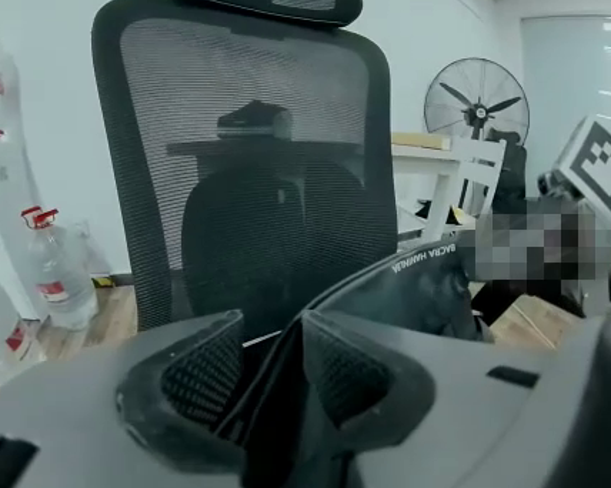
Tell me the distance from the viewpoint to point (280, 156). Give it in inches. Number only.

12.0

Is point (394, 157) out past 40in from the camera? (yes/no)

No

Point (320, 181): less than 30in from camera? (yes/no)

Yes

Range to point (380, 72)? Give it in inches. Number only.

14.2

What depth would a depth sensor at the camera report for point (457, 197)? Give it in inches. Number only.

54.9

